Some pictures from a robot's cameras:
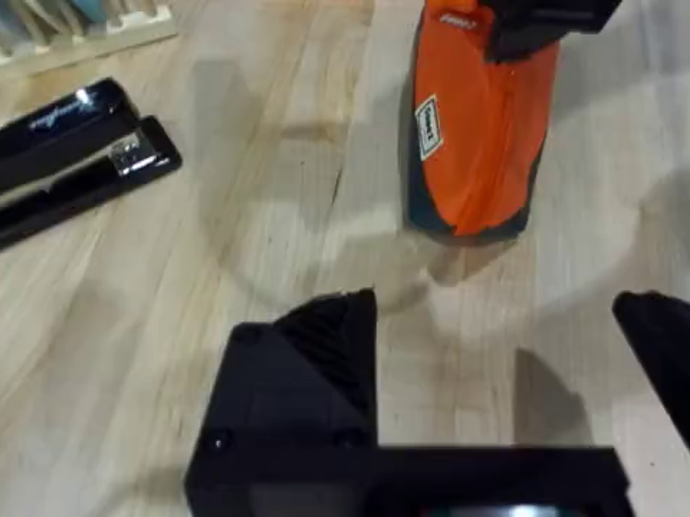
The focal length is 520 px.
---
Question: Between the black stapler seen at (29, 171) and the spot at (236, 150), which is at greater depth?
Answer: the spot at (236, 150)

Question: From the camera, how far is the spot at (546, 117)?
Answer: 0.330 metres

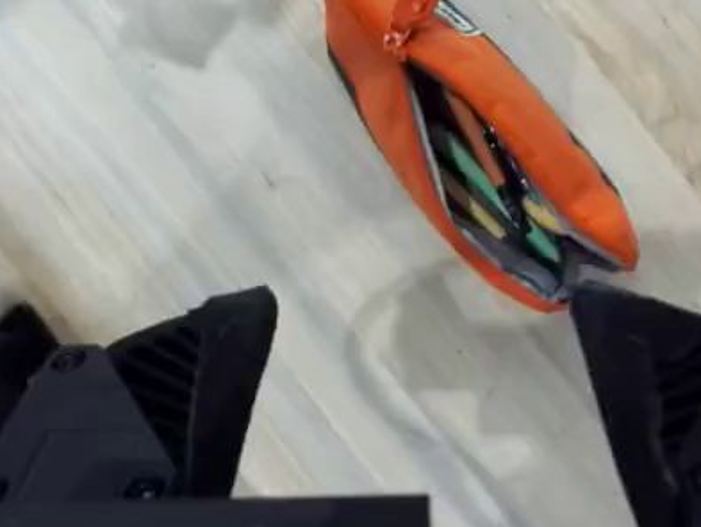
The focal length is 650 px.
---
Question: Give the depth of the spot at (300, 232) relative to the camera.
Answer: 0.445 metres

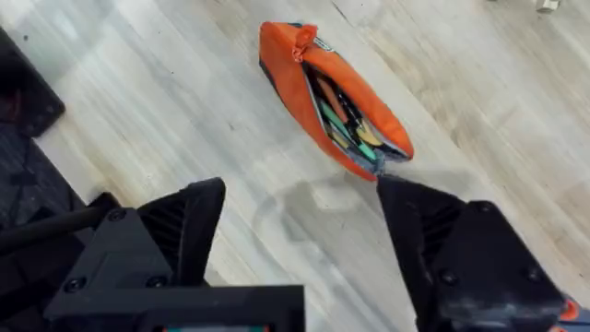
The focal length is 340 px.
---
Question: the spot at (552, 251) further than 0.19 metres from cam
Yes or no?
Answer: yes

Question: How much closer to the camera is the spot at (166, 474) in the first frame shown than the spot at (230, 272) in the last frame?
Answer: 0.194 metres

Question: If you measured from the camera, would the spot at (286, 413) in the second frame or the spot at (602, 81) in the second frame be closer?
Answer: the spot at (602, 81) in the second frame

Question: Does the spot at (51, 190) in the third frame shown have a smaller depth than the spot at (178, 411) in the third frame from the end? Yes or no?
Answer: no

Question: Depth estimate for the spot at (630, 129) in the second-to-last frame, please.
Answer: 0.386 metres

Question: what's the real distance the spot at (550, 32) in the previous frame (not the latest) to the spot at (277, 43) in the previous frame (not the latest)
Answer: 0.177 metres

